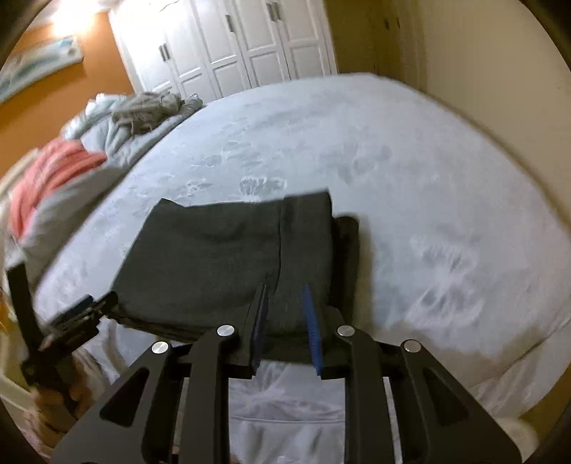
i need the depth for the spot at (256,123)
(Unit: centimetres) 65.5 cm
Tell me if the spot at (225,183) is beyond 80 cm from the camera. No
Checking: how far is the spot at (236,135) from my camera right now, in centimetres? 61.7 cm
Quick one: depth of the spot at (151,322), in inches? 7.2 in
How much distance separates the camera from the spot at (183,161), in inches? 23.1 in
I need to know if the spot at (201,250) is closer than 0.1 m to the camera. No
